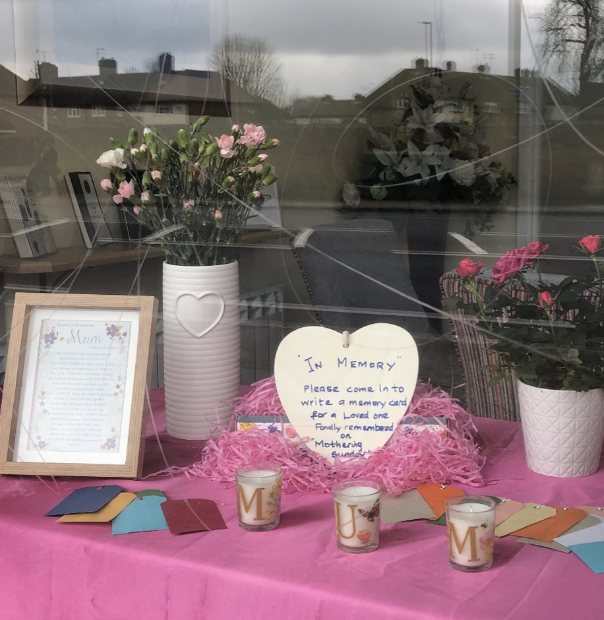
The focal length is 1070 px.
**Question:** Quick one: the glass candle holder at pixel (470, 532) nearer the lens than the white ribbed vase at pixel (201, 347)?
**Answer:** yes

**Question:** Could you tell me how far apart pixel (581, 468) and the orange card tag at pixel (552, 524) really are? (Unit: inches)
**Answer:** Just about 5.9 in.

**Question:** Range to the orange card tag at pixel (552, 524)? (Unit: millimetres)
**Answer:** Estimated at 1158 mm.

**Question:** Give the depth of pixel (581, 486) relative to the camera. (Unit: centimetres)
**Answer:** 126.4 cm or so.

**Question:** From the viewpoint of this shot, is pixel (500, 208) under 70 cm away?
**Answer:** no

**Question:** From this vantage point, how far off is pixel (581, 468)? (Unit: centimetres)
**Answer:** It's roughly 128.6 cm from the lens.

